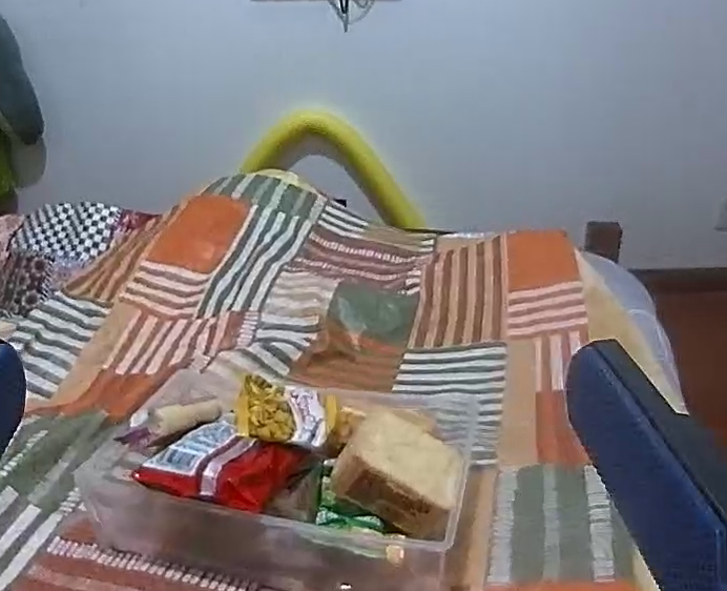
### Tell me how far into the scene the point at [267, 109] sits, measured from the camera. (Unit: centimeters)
About 173.5cm from the camera.

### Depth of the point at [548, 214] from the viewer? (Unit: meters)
The point at [548, 214] sits about 1.817m away.

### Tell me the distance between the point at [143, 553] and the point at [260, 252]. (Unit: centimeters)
Around 57.2cm, point to point.

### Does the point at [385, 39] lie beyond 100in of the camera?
nope

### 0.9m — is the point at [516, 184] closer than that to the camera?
nope

